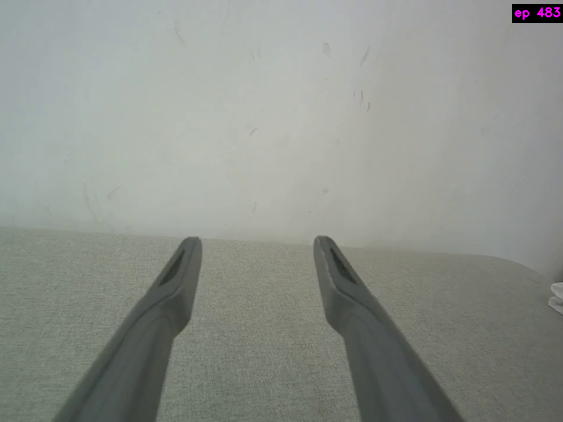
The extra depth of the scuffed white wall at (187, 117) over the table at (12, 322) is 21.1 centimetres.
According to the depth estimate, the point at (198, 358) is 19.8 centimetres from the camera.
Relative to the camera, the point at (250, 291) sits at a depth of 26.7 centimetres.
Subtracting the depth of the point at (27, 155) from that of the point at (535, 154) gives 26.6 centimetres.
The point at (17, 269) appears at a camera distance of 23.9 centimetres.
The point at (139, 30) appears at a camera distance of 33.3 centimetres.
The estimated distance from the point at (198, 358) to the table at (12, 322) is 13.5 centimetres.
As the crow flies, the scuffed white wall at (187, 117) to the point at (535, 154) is 73.3 centimetres.
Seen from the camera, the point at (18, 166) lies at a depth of 37.3 centimetres.
